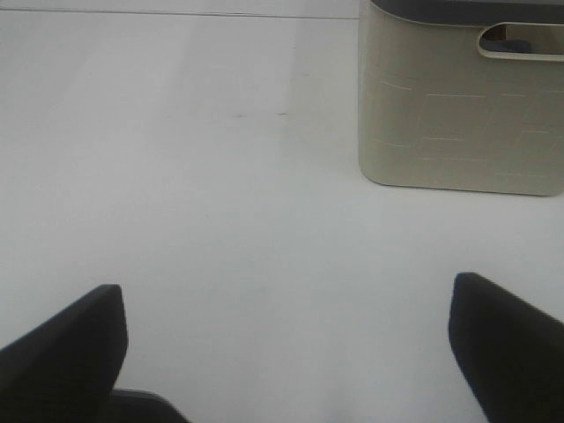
How far does the camera sit from pixel x=417, y=293? (Unit: inches) Answer in JSON. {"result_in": 15.4}
What's the distance between pixel x=417, y=293 and pixel x=123, y=13? (Unit: inches) Answer in JSON. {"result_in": 25.1}
Looking at this photo, what's the depth of pixel x=123, y=13? (Unit: inches) Answer in JSON. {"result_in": 28.7}
Between pixel x=382, y=232 and pixel x=408, y=274, how far is it? (Unit: inches) Answer in JSON. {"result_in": 2.0}
